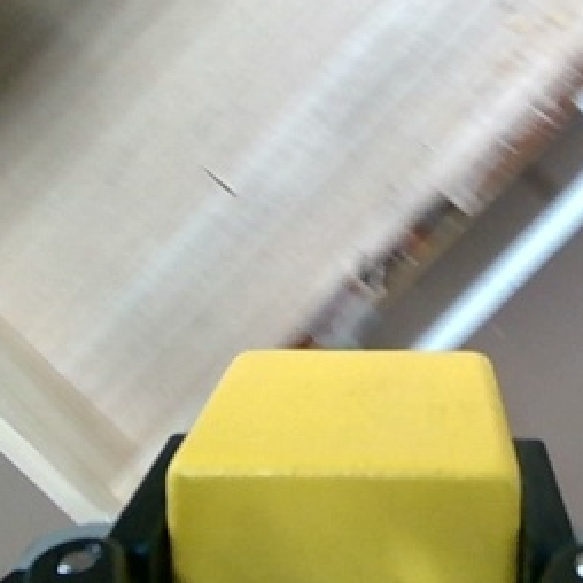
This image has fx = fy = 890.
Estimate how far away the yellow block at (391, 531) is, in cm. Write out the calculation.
True size ≈ 4.7 cm
Opposite edges: (173, 531), (517, 531)
Size in pixels = 517 − 173 = 344 px
Distance = focal length × true size / size in pixels = 890 × 4.7 / 344 = 12.2 cm
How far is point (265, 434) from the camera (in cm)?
13.2
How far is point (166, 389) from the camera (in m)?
0.368
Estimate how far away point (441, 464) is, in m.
0.124
